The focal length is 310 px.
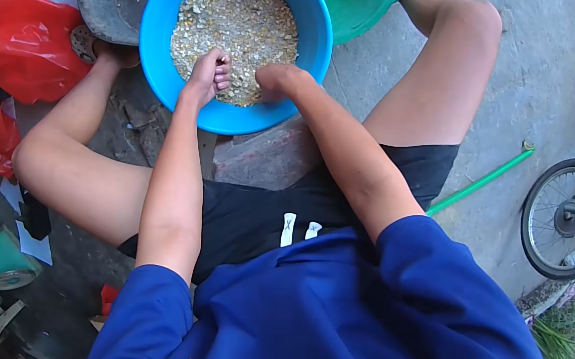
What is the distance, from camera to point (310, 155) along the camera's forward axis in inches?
20.98

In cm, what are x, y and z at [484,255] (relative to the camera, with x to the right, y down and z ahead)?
(100.4, 41.6, 128.5)

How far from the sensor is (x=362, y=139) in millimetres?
384

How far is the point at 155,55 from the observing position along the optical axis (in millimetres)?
554

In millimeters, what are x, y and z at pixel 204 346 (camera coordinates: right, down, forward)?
(-85, 180, 279)

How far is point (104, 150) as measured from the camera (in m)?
0.97

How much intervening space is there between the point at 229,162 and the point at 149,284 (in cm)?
30.4

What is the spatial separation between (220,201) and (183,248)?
0.13 meters

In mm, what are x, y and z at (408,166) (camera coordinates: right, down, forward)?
(169, -15, 403)

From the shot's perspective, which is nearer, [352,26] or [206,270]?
[206,270]

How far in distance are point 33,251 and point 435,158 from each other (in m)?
1.78

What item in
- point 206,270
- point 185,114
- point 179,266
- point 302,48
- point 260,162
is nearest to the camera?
point 179,266

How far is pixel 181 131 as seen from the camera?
455 millimetres

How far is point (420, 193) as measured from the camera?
0.42m

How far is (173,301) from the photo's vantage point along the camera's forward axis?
0.28m

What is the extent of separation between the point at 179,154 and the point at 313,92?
0.747 feet

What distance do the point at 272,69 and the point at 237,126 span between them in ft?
0.47

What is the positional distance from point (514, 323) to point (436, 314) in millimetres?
72

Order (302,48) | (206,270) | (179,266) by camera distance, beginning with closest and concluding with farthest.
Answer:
1. (179,266)
2. (206,270)
3. (302,48)

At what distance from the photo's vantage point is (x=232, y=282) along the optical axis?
378 millimetres

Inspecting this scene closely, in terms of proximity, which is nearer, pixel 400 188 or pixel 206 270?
pixel 400 188

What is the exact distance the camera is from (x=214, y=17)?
60.0cm
